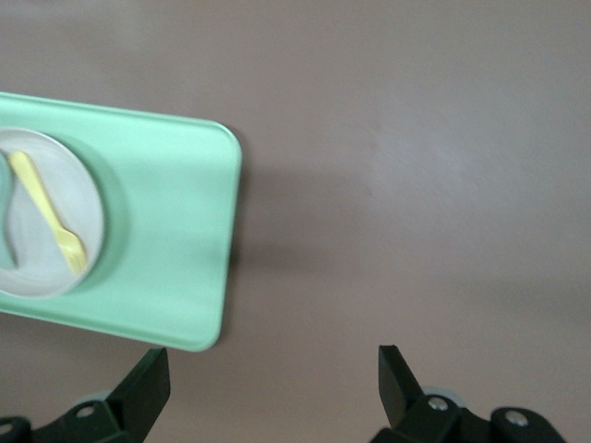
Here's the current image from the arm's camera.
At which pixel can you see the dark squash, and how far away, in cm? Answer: I can't see the dark squash here.
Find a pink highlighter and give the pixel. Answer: I can't find the pink highlighter in this picture.
What is the distance between the spot at (565, 61) and the tray at (167, 250), measured point to point? Reply in plain English. Answer: It comes to 46.0cm.
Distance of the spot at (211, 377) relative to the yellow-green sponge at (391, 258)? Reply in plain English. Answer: I don't see the yellow-green sponge anywhere in the frame.
